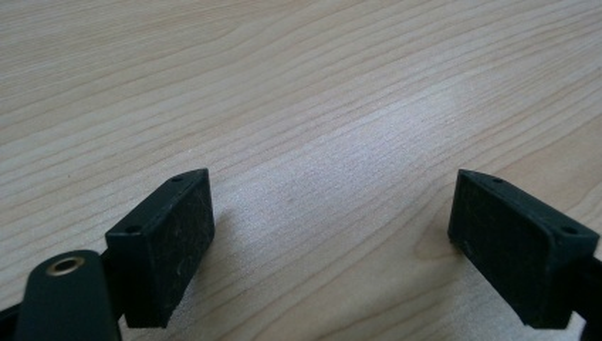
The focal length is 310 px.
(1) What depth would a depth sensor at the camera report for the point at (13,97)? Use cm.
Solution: ~13 cm.
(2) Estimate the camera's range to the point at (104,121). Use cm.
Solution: ~13 cm.
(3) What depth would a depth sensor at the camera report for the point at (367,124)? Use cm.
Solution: ~13 cm.
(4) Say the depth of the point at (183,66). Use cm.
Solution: ~14 cm.
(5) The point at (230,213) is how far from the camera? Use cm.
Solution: ~11 cm.
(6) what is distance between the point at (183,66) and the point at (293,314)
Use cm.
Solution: ~12 cm.
